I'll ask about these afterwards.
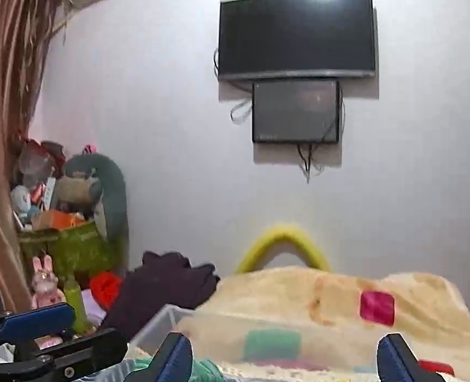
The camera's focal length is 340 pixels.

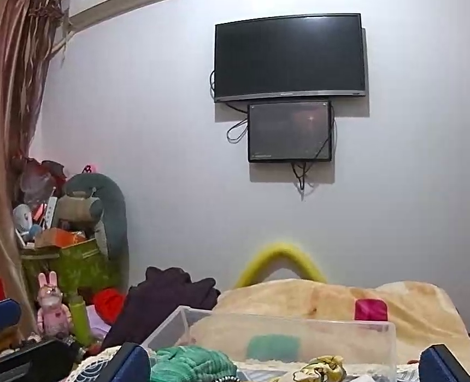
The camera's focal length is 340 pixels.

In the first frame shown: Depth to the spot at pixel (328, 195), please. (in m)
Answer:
1.55 m.
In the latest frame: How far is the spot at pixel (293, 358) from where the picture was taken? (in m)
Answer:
0.35 m.
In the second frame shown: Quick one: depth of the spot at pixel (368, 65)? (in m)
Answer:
1.49 m.
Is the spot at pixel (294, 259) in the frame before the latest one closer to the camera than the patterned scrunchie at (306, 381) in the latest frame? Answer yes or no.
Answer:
No.
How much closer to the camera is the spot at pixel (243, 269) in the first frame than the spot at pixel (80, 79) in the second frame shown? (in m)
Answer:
0.28 m.
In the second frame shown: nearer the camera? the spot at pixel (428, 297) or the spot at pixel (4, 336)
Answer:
The spot at pixel (428, 297).
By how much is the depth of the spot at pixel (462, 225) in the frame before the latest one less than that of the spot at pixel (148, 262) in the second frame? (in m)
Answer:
0.56 m.
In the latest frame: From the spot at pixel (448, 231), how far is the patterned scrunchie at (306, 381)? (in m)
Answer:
1.56 m.
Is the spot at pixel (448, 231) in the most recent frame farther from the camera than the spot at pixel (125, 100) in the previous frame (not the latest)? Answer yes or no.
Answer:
No.
